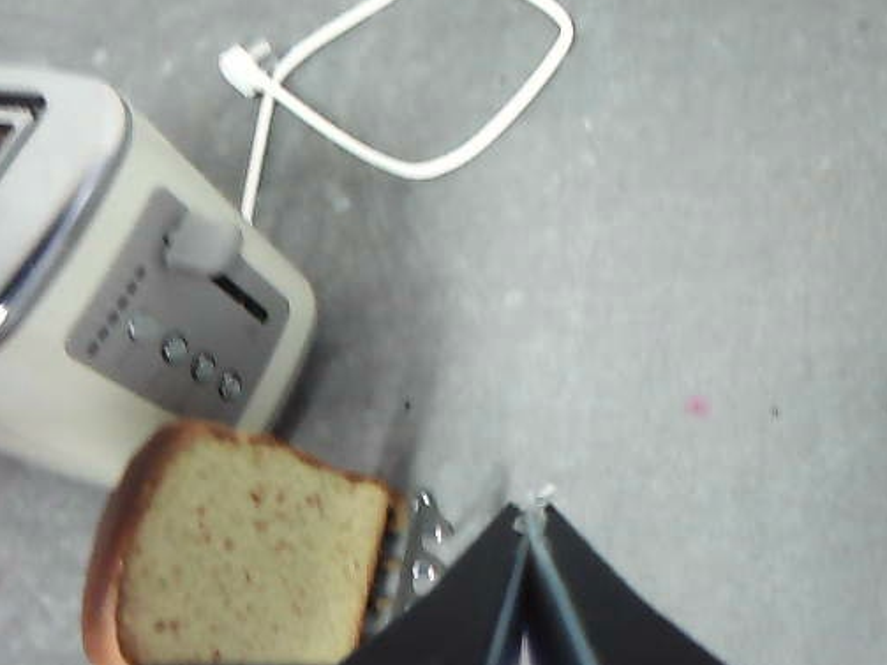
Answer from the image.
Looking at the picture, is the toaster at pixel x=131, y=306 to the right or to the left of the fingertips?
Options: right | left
left
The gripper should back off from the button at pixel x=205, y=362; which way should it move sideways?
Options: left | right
right
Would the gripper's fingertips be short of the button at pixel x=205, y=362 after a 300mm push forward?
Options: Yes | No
No
